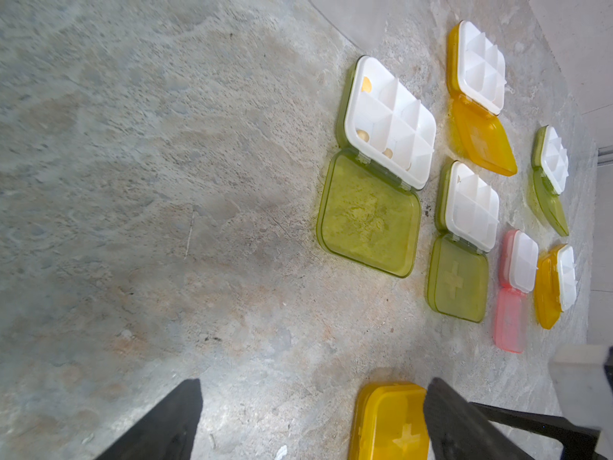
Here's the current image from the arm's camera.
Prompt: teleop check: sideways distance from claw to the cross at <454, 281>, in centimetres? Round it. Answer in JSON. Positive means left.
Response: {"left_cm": -14}

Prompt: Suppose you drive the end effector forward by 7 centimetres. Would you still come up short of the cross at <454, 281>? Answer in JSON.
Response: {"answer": true}

